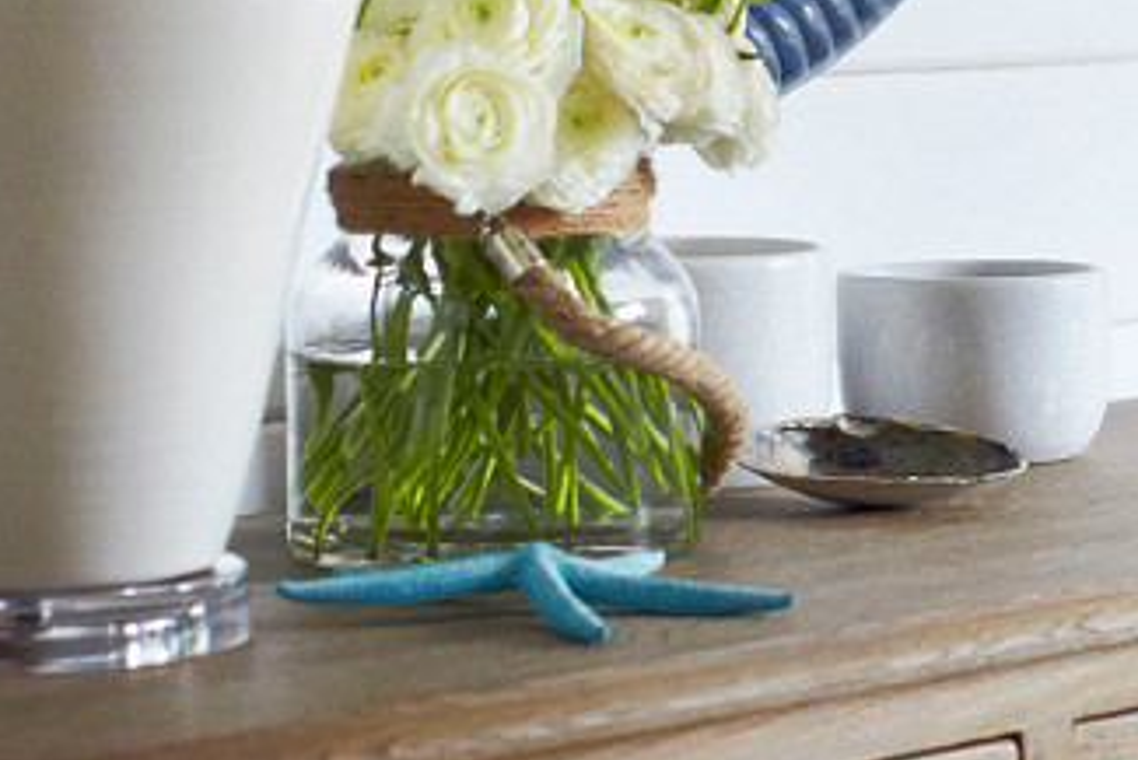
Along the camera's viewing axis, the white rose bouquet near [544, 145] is 221.8 cm out.
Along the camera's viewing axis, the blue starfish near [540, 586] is 212.2 cm out.
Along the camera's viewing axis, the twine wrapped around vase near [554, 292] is 222.6 cm out.
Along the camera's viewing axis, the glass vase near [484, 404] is 226.0 cm out.
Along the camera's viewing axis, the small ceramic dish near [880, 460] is 241.8 cm out.
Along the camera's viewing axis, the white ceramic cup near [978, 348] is 251.7 cm out.
